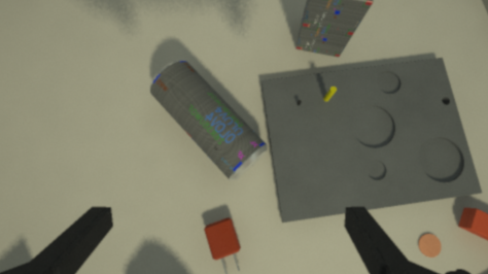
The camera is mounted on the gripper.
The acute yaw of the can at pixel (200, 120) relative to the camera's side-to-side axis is 47°.
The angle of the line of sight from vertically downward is 10°.
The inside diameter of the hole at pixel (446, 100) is 0.009 meters.
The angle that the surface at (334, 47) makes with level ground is 90°.
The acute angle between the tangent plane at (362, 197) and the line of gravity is 90°.
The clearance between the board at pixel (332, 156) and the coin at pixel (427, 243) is 0.034 meters.
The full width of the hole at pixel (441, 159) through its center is 0.050 meters.
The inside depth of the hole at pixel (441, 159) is 0.005 meters.
